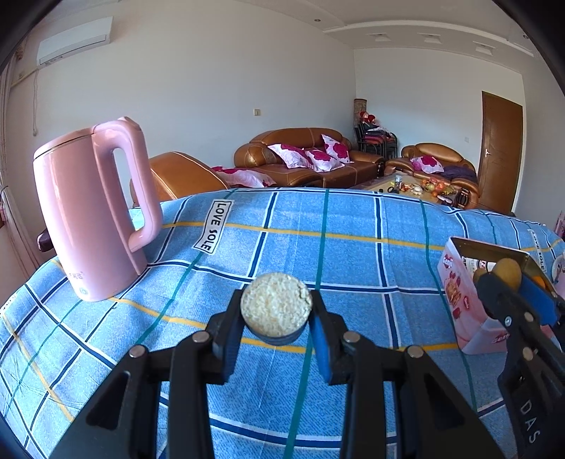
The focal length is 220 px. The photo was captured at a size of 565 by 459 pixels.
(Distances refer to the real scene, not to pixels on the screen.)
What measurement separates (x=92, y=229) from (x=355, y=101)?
4.742 meters

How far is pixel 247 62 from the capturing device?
1.939 meters

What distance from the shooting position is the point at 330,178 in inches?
83.28

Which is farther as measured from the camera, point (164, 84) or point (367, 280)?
point (164, 84)

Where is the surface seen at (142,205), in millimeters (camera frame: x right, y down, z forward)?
(-158, -43, 218)

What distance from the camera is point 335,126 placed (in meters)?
3.330

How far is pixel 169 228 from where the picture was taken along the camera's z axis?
326 mm

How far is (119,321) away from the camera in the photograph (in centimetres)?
18.0

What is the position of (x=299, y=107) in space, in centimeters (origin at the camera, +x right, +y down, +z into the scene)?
(34.2, -195.8, 271.2)

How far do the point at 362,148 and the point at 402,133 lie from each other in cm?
91.2

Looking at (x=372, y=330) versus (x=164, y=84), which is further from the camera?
(x=164, y=84)

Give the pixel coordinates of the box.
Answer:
[455,286]

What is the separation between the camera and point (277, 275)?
10.5cm

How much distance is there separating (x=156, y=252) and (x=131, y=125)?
0.643 feet

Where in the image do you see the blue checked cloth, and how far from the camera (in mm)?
[317,247], 277 mm

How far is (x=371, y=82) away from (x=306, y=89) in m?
1.711

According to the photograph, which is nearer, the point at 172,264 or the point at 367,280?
the point at 367,280

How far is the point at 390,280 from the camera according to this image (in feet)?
0.751

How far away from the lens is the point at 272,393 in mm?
132

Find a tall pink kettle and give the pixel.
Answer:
[88, 215]
